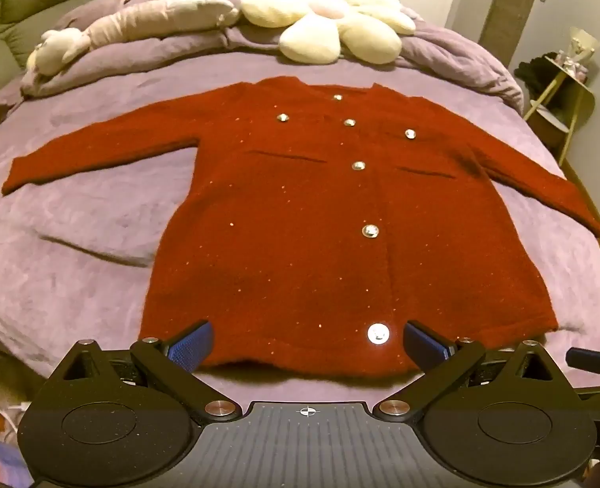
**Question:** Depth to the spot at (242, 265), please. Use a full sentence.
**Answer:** The range from the camera to the spot at (242, 265) is 281 mm.

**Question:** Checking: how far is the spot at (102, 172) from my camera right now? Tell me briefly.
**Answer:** The spot at (102, 172) is at a depth of 370 mm.

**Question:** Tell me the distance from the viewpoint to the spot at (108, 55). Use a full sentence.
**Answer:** In camera coordinates, the spot at (108, 55) has a depth of 563 mm.

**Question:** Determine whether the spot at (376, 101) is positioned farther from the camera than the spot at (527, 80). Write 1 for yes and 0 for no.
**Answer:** 0

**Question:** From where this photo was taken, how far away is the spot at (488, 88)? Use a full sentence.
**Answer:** The estimated depth of the spot at (488, 88) from the camera is 688 mm.

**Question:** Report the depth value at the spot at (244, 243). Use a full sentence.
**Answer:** The z-distance from the camera to the spot at (244, 243) is 296 mm.

